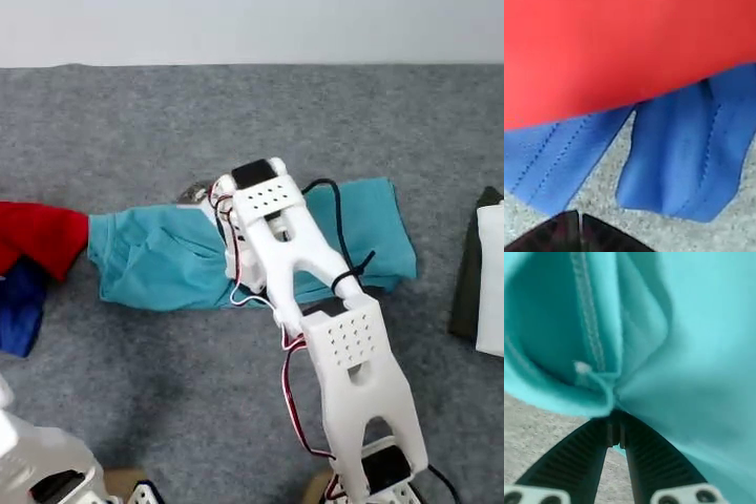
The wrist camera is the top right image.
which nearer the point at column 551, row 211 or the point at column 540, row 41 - The point at column 540, row 41.
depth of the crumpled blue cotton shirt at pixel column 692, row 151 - 16.3 centimeters.
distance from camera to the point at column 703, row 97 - 15.5 centimeters.
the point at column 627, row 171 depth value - 15.4 centimeters.
